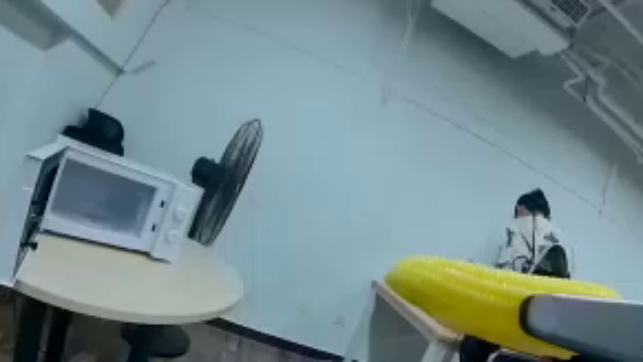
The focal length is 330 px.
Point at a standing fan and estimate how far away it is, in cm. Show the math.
Position in the image: (226, 175)
Edges: (194, 164), (242, 187)
Size in the image = √((242 - 194)² + (187 - 164)²) = 53 px
Actual size ≈ 29.0 cm
Depth = focal length × actual size / size in the image = 330 × 29.0 / 53 = 180.6 cm
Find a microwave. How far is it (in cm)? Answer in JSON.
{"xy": [109, 199], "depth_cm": 99.9}
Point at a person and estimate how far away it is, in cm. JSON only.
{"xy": [535, 239], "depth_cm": 127.5}
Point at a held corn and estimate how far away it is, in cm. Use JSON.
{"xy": [496, 296], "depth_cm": 18.3}
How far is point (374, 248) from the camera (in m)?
2.453
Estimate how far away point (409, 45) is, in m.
2.398
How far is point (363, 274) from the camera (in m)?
2.458
